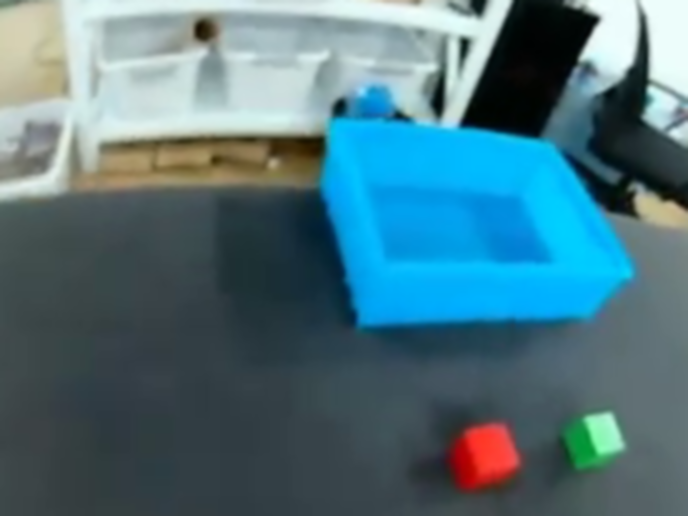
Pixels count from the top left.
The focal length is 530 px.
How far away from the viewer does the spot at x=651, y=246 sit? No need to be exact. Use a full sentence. The depth at the spot at x=651, y=246 is 560 mm.
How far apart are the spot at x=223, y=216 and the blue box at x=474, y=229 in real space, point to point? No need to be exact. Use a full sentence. The direct distance between the spot at x=223, y=216 and the blue box at x=474, y=229 works out to 224 mm.
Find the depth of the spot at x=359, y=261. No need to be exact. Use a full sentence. Relative to the camera, the spot at x=359, y=261 sits at a depth of 368 mm.
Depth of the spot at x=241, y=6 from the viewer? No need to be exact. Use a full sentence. Looking through the camera, the spot at x=241, y=6 is about 1228 mm away.
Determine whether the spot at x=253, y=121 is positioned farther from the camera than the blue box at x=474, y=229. Yes
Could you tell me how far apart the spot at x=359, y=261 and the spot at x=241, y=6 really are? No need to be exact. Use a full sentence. distance from the spot at x=359, y=261 to the spot at x=241, y=6 is roughly 1116 mm
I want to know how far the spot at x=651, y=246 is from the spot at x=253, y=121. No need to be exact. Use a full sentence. Measured in 3D, the distance from the spot at x=651, y=246 to the spot at x=253, y=121 is 1218 mm.
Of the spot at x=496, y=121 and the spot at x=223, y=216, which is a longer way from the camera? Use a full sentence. Given the spot at x=496, y=121 and the spot at x=223, y=216, the farther one from the lens is the spot at x=496, y=121.
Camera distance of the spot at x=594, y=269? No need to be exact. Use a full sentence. The photo places the spot at x=594, y=269 at a depth of 382 mm.
